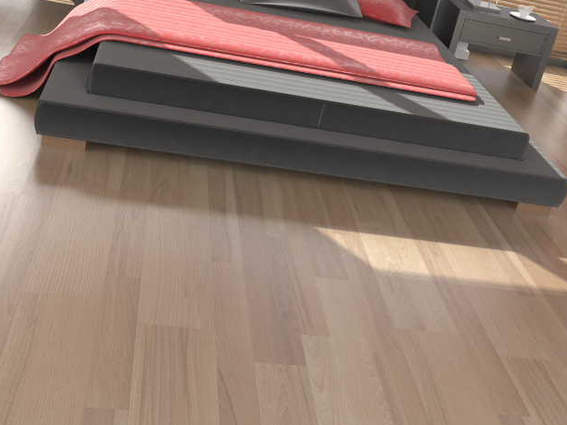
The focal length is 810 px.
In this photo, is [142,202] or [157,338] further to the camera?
[142,202]

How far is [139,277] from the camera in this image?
2447mm

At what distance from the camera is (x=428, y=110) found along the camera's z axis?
3.44 m

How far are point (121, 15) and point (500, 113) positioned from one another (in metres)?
1.75

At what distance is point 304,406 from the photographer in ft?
6.81

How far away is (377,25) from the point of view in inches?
183

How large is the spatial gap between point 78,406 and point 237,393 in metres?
0.39

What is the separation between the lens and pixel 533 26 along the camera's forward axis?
16.9 feet

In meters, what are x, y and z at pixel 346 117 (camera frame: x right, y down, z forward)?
(0.26, -0.39, 3.31)

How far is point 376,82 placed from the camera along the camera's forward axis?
358 cm

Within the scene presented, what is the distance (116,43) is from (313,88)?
83 centimetres

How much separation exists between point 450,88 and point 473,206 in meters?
0.62

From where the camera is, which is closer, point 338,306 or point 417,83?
point 338,306

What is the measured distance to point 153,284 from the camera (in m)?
2.43

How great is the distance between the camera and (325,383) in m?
2.17

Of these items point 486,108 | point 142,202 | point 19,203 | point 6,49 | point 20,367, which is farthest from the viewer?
point 6,49

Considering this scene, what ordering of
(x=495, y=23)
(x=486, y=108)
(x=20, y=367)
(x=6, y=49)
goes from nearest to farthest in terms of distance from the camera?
(x=20, y=367), (x=486, y=108), (x=6, y=49), (x=495, y=23)

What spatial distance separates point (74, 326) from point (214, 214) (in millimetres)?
819

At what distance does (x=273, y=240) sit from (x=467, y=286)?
695 millimetres

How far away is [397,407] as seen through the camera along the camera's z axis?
214cm

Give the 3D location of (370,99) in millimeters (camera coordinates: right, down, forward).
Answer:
(370, -478, 3408)

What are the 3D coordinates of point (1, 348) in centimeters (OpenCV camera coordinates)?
(-70, 34, 205)

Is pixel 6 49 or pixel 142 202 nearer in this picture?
pixel 142 202
